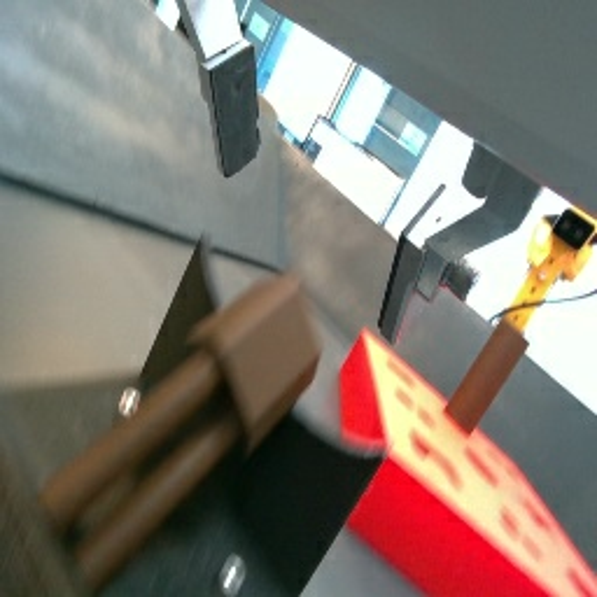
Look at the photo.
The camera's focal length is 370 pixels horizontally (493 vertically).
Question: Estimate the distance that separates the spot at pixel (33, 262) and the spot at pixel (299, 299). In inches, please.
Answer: 7.0 in

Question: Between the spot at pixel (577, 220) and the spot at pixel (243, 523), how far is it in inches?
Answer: 22.0 in

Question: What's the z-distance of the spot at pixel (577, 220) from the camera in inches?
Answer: 19.7 in

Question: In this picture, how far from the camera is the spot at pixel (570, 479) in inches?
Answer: 17.9 in

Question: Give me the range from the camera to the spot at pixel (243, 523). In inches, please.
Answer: 6.5 in

